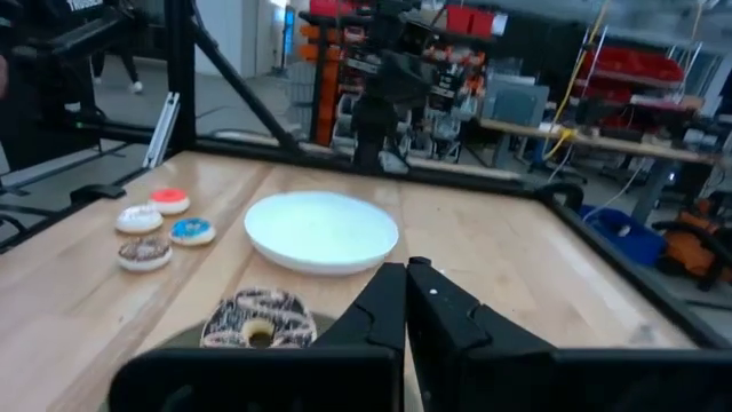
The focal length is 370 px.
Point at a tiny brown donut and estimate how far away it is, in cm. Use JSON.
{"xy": [265, 314], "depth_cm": 27.2}
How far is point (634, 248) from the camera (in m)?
2.33
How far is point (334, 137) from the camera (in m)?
2.30
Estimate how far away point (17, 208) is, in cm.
188.3
